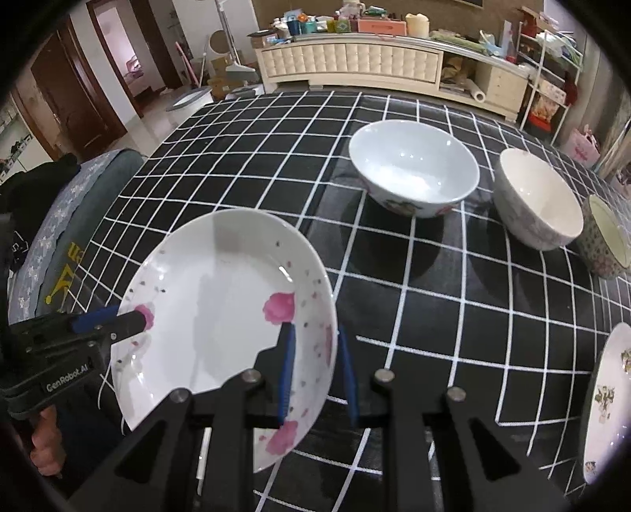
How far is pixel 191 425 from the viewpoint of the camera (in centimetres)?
5.8

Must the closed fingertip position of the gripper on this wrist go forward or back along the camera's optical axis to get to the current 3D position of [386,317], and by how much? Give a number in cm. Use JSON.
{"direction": "forward", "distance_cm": 3.6}

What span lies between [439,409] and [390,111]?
37.3 centimetres

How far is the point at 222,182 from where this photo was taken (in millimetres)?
259

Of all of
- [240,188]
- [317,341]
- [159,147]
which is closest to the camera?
[317,341]

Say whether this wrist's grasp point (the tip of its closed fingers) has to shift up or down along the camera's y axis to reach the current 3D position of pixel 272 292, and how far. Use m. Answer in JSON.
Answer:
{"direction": "up", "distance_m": 0.020}

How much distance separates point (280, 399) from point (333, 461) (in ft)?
0.34

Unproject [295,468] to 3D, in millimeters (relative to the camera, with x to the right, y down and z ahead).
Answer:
(-14, 137, 121)

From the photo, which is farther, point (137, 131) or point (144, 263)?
point (137, 131)

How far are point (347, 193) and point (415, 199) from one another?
90 mm

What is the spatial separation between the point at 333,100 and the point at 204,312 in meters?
0.37

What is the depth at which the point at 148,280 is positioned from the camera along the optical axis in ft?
0.55

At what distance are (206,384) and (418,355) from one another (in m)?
0.15

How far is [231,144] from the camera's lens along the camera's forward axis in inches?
11.75

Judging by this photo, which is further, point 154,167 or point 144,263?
point 154,167

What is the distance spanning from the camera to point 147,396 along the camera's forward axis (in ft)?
0.43

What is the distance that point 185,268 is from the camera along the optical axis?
0.585 feet

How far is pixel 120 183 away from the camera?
460 mm

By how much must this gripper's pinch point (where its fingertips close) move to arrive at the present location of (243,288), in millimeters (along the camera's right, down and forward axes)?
(-53, -22, 36)

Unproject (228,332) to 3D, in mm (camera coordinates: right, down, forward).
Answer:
(-62, 46, 159)

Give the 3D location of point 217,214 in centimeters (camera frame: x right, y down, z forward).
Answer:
(-7.2, -3.9, 16.3)

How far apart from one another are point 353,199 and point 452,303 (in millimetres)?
129

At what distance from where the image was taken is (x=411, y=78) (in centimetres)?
101.2

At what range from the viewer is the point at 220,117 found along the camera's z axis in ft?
1.18

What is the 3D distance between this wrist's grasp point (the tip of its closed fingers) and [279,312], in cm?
3.2

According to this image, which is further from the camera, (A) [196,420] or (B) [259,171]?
(B) [259,171]

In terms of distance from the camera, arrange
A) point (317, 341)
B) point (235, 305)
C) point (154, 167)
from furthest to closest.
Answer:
point (154, 167)
point (235, 305)
point (317, 341)
